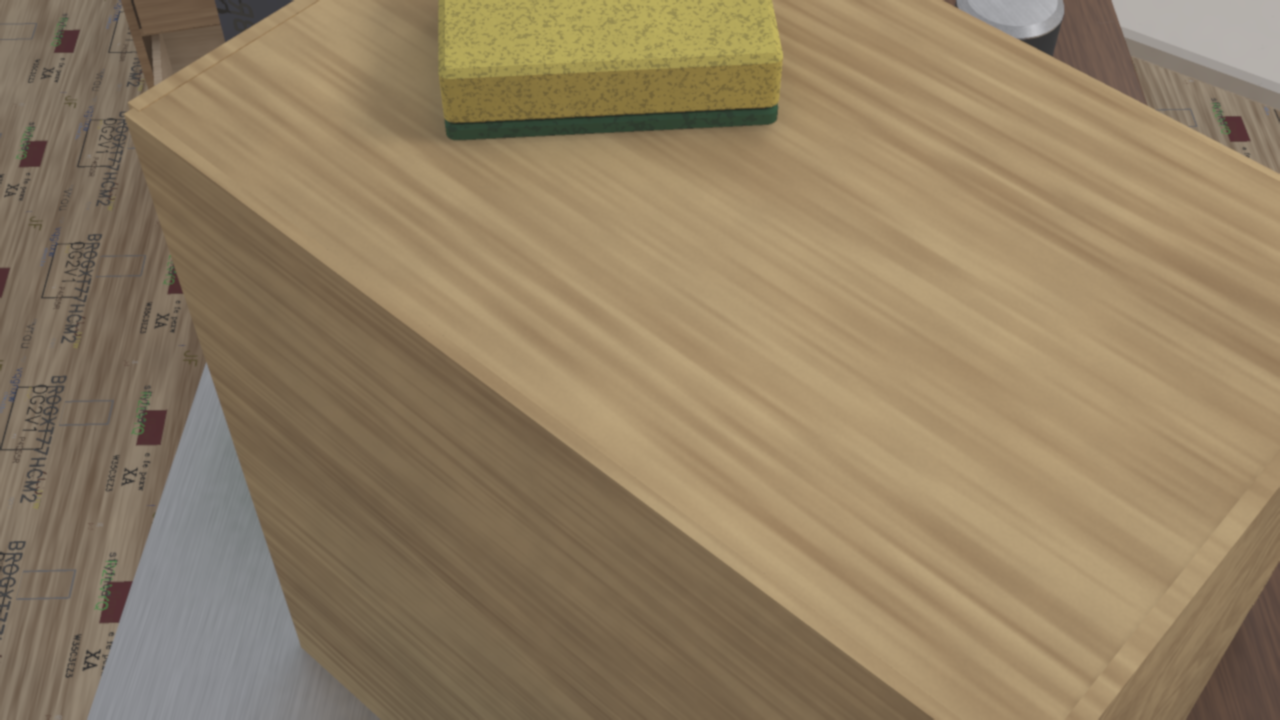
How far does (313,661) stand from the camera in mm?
706

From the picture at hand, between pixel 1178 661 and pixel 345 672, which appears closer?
pixel 1178 661

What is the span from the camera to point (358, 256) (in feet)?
1.408

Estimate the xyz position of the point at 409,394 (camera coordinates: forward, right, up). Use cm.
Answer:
(44.1, -6.4, -1.0)

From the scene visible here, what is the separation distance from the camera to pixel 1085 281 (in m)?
0.424

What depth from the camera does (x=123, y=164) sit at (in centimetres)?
209.7

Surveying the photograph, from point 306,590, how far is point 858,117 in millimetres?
315

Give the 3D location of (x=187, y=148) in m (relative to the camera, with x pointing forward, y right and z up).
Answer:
(0.456, -0.129, 0.060)

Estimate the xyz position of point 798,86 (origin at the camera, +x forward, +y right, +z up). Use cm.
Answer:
(47.3, 4.7, 8.1)

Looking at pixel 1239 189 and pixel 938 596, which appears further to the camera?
pixel 1239 189

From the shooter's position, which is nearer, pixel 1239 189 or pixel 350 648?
pixel 1239 189

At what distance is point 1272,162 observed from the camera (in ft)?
6.899

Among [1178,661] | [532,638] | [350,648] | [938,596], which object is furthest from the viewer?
[350,648]

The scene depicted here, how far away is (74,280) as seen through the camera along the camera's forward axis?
6.454ft

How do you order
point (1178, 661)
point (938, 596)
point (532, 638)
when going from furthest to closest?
point (532, 638) > point (1178, 661) > point (938, 596)

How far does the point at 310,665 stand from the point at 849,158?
1.238ft

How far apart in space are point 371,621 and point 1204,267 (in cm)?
33.4

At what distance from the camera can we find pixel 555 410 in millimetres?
396

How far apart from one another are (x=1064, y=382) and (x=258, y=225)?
22.2 centimetres

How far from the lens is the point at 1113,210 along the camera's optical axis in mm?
441

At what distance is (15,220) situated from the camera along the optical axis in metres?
2.032

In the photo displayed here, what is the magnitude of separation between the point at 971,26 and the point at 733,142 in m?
0.091

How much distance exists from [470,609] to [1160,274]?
238mm
